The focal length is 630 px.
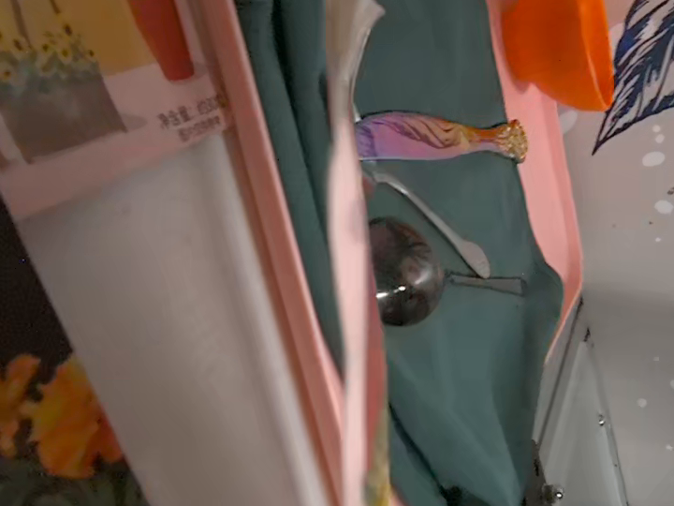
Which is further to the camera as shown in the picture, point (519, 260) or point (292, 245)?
point (519, 260)

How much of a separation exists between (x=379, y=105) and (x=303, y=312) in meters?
0.097

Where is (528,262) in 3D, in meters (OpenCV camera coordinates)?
(0.125, 0.006, 0.406)

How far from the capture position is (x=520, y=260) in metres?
0.393

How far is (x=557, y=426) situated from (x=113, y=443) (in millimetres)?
383

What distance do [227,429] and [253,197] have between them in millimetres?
65

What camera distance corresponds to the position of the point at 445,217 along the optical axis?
29.7 cm

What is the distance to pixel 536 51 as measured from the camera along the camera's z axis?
408 millimetres

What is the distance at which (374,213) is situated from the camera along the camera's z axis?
243 mm

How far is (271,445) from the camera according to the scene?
18.8cm

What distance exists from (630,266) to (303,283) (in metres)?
0.427

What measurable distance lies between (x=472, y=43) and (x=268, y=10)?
0.197 meters

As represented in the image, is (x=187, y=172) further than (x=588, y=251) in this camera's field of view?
No

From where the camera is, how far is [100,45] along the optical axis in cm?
14.9

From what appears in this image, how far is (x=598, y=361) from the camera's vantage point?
1.898 feet

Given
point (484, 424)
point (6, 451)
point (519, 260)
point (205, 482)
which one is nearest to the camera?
point (6, 451)

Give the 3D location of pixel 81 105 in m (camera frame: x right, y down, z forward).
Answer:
(-0.056, -0.030, 0.142)

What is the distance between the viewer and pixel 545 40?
0.399m

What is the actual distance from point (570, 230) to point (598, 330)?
0.386 ft

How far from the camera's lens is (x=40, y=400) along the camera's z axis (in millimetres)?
116

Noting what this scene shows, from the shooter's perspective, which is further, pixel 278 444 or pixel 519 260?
pixel 519 260

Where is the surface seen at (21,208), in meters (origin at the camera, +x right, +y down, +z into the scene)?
(-0.061, -0.008, 0.126)

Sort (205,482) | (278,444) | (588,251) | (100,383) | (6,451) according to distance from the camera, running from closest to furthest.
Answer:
(6,451)
(100,383)
(205,482)
(278,444)
(588,251)
